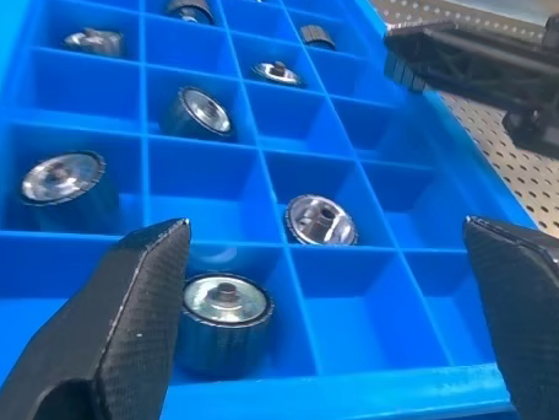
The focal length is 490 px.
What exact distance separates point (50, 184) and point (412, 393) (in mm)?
145

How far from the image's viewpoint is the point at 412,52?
208 mm

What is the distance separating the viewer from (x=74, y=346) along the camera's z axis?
62 millimetres

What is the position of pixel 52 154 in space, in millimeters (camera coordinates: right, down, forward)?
(-93, -23, 195)

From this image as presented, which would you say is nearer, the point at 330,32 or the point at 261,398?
the point at 261,398

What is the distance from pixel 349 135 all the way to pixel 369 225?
9.1 centimetres

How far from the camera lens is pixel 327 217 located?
21.4cm

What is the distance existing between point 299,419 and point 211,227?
0.114 metres

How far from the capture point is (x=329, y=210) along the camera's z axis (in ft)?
0.712

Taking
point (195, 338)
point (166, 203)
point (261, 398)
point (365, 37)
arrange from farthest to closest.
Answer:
1. point (365, 37)
2. point (166, 203)
3. point (195, 338)
4. point (261, 398)

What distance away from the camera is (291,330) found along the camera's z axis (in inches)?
6.58

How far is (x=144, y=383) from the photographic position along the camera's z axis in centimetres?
7.3

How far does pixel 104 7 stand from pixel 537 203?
31.9 centimetres

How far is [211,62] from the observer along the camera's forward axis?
0.971ft

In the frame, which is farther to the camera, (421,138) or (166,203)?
(421,138)

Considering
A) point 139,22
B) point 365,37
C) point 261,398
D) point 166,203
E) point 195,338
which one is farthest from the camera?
point 365,37

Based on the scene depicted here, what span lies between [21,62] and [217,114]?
0.297ft

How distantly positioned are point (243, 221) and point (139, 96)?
80 mm

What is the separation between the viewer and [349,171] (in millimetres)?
237

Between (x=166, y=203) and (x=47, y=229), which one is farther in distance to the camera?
(x=166, y=203)

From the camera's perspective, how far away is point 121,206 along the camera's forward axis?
0.677 ft

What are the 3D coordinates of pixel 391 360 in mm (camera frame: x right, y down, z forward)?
(45, 60, 194)

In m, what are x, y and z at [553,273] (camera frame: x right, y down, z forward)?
(0.042, 0.010, 0.073)
